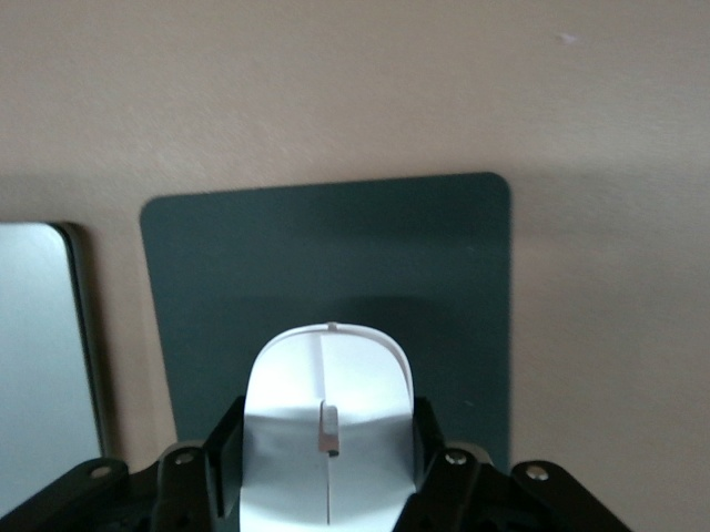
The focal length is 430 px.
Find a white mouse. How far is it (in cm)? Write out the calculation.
Location: (326, 410)
Edges: (244, 427), (411, 427)
Size in pixels = 411 - 244 = 167 px
True size ≈ 5.4 cm
Depth = focal length × true size / size in pixels = 430 × 5.4 / 167 = 13.9 cm
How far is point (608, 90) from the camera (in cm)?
17.9
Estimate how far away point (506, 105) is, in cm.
18.0
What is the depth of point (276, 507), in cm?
13.7
